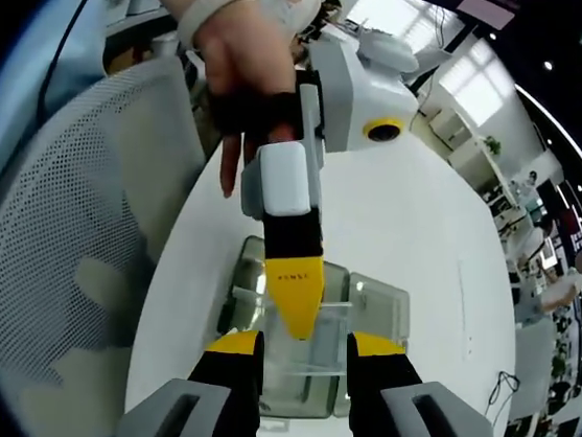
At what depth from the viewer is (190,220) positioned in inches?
9.21

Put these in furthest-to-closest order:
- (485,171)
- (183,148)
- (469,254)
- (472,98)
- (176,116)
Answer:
(472,98) > (485,171) > (469,254) > (183,148) > (176,116)

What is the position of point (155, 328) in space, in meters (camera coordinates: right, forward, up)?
(-0.134, 0.164, -0.102)

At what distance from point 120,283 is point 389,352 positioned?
25.4 cm

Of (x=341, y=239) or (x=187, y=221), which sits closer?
(x=187, y=221)

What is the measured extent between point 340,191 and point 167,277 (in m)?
0.277

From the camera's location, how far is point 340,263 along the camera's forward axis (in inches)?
11.12

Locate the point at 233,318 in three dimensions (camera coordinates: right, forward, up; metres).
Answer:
(-0.049, 0.166, -0.082)

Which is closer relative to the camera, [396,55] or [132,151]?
[396,55]

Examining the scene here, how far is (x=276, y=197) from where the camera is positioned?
0.095m

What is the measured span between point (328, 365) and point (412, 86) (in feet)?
3.192

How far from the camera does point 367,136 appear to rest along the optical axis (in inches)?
5.28

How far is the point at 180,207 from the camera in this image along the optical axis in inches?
10.31

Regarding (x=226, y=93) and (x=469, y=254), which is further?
(x=469, y=254)

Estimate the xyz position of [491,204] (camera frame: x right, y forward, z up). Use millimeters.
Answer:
(3146, 2415, 303)

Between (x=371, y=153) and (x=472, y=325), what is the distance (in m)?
0.481

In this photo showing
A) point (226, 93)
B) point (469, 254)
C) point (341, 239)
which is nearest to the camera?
point (226, 93)

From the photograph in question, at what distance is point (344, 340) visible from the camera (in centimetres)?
19.2

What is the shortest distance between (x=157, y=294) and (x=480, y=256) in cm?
79.9

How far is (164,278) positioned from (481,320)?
67.2cm

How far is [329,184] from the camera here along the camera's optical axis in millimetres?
349

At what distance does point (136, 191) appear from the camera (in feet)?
0.631

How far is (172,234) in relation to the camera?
0.716ft
